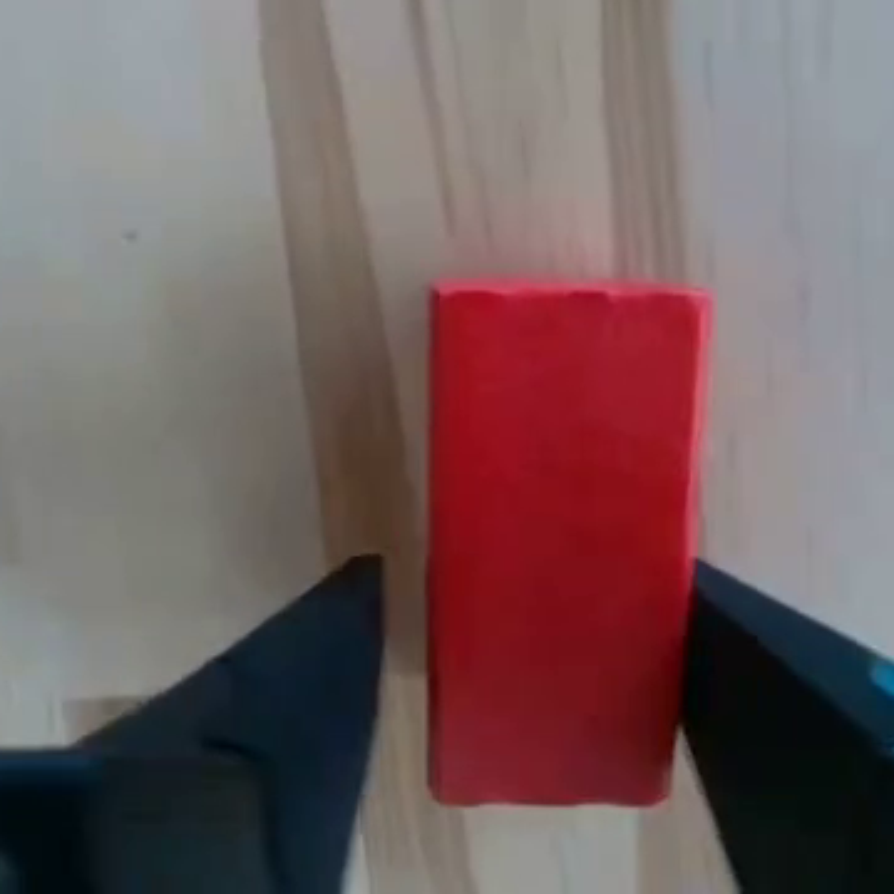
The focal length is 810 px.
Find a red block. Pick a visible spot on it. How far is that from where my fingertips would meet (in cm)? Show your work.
Where the fingertips would meet: at (535, 584), depth ≈ 10.9 cm
Red block: at (564, 547), depth ≈ 8.8 cm
Ahead = object depth - fingertip depth = 8.8 - 10.9 = -2.1 cm
Right of the fingertips ≈ 0.1 cm
Down from the fingertips ≈ -0.8 cm
Distance = √(ahead² + right² + down²) = √((-2.1)² + 0.1² + (-0.8)²) = 2.2 cm
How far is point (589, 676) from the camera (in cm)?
9.1
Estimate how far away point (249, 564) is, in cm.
12.1
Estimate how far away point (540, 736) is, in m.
0.093
